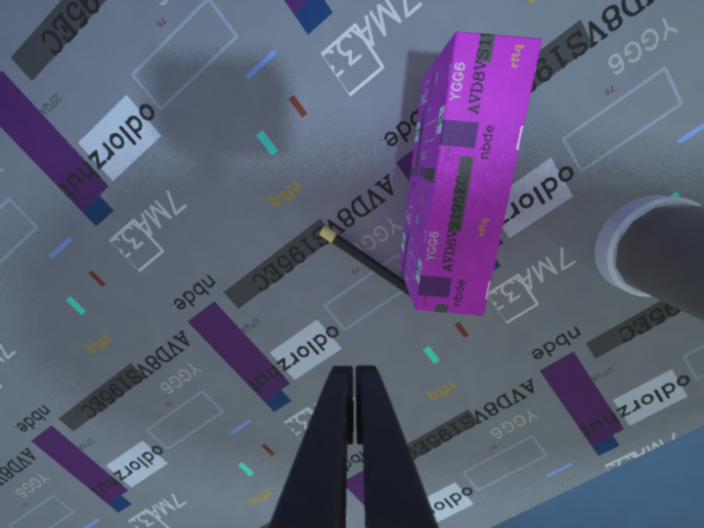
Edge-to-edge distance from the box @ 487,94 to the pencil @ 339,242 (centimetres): 0.8
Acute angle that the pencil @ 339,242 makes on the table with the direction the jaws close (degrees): 36
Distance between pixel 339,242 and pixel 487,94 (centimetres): 16.8
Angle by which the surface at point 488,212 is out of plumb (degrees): 90
